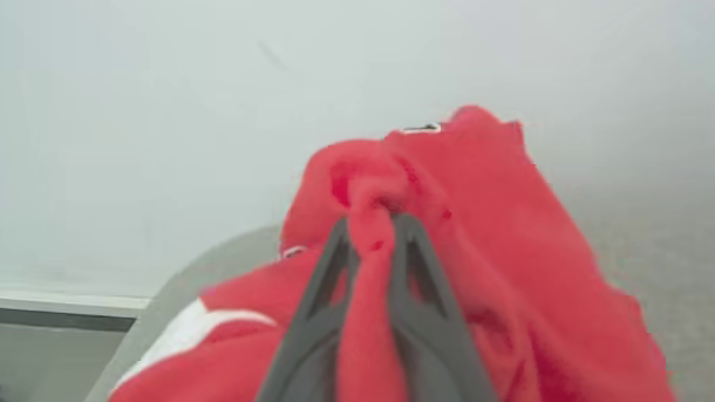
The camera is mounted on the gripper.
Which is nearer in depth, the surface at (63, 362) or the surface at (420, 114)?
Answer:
The surface at (420, 114) is closer to the camera.
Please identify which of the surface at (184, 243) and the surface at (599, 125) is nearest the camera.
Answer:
The surface at (599, 125) is closer to the camera.
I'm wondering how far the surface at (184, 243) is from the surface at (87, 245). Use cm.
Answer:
11 centimetres or so.
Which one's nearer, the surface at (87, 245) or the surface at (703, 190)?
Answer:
The surface at (703, 190) is nearer the lens.
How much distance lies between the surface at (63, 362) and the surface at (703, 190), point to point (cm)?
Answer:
73 centimetres or so.
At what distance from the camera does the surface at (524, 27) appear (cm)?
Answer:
It's 33 centimetres away.
